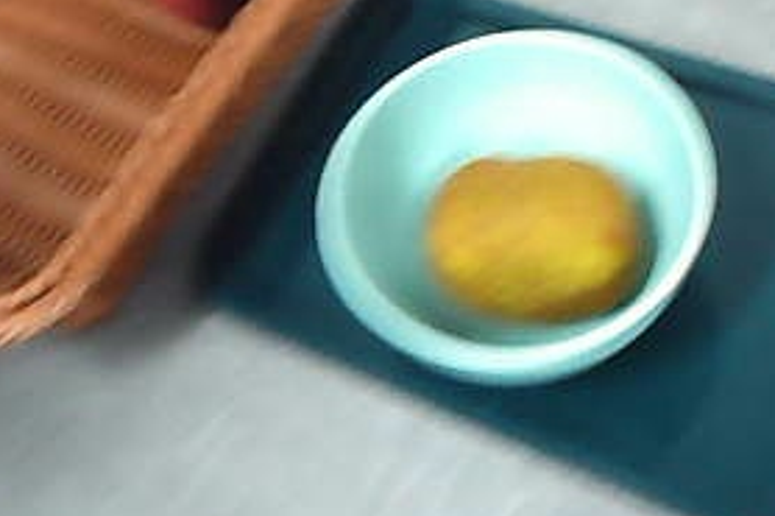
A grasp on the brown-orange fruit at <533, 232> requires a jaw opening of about 2.8 in.
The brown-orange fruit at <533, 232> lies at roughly 15.6 in from the camera.
